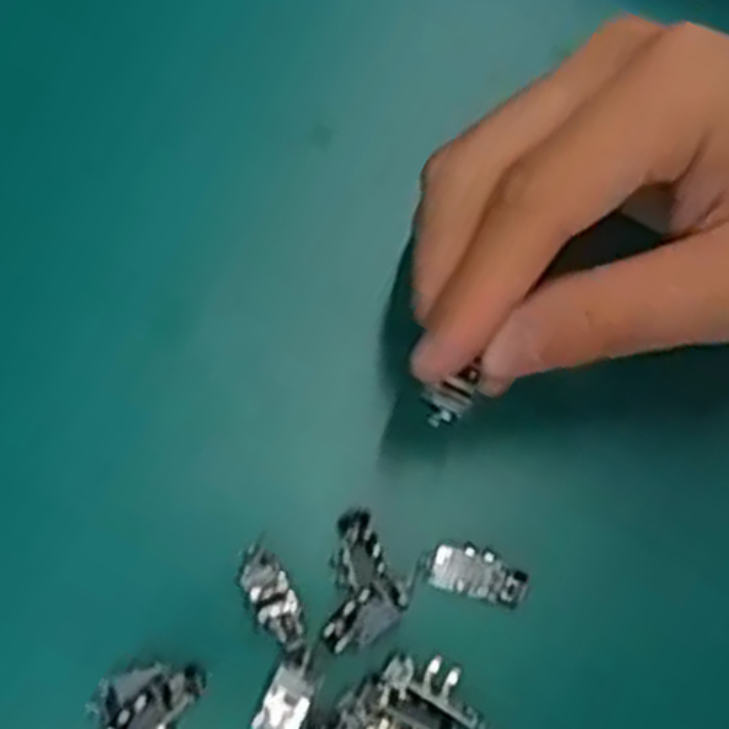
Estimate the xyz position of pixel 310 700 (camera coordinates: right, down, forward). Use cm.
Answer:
(-1.3, 8.0, 27.7)

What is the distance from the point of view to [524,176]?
0.25m

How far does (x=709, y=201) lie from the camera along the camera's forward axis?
0.25 meters

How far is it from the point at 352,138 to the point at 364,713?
0.20m

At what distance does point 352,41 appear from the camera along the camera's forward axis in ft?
1.27

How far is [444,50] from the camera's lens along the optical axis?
387mm

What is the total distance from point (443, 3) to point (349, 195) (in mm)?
72

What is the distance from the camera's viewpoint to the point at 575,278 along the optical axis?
0.26 metres

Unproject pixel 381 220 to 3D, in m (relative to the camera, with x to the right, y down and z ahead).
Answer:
(0.006, -0.050, 0.396)

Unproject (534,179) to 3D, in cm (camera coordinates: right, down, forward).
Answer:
(3.8, -4.1, 25.3)

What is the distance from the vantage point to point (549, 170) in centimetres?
25.2

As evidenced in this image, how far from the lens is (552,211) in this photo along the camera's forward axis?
252 millimetres

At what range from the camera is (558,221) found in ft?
0.83

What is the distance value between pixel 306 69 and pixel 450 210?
0.15 m

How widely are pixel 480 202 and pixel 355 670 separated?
0.12m

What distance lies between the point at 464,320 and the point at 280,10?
0.17 metres

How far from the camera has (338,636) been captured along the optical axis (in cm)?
28.0

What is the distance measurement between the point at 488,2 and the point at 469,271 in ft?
0.53
